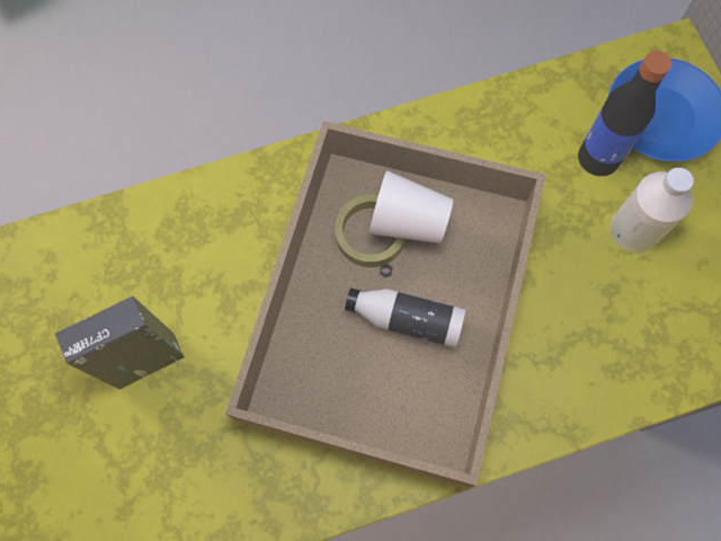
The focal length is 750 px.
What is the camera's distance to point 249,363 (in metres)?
0.889

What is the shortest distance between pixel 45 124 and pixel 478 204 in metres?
1.550

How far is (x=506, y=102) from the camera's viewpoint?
1.078 m

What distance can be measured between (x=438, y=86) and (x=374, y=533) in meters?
1.220

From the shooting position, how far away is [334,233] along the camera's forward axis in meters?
1.016

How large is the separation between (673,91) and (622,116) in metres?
0.230

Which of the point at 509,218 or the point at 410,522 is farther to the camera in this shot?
the point at 410,522

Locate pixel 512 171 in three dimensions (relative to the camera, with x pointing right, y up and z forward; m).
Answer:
(0.196, 0.127, 0.961)

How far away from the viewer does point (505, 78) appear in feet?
3.578

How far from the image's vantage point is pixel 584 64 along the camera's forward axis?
3.593ft

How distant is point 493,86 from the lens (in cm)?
108.7

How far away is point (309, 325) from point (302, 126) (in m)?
1.221

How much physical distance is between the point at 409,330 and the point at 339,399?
0.125 m

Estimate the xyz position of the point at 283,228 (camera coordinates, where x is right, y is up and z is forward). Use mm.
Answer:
(-106, 58, 1024)

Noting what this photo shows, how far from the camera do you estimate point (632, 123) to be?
90.2 cm

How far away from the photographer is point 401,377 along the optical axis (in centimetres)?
95.3

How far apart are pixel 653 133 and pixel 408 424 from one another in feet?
1.767

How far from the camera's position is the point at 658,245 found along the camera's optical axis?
100.5 cm

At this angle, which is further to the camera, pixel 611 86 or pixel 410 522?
pixel 410 522

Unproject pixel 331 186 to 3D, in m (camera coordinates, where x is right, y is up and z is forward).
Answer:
(-0.040, 0.117, 1.038)
